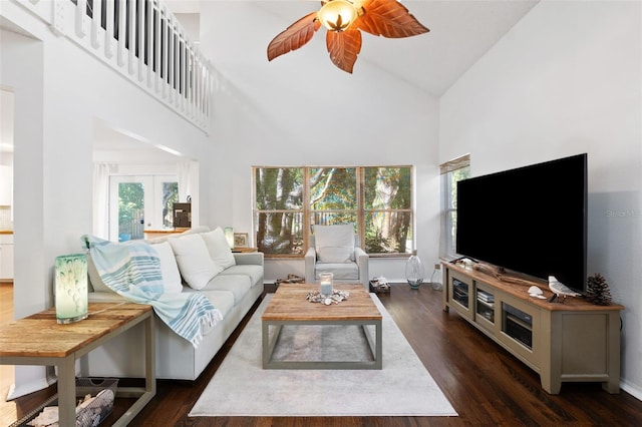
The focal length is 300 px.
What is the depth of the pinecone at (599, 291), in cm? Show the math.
Opposite edges: (598, 273), (598, 305)
Physical span: about 21.0 cm
Apparent span = 305 - 273 = 32 px
Distance = focal length * physical span / apparent span = 300 * 21.0 / 32 = 196.9 cm
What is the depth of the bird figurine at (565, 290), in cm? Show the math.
Opposite edges: (548, 276), (579, 296)
Physical span: about 26.4 cm
Apparent span = sqrt((579 - 548)^2 + (296 - 276)^2) = 37 px
Distance = focal length * physical span / apparent span = 300 * 26.4 / 37 = 214.1 cm
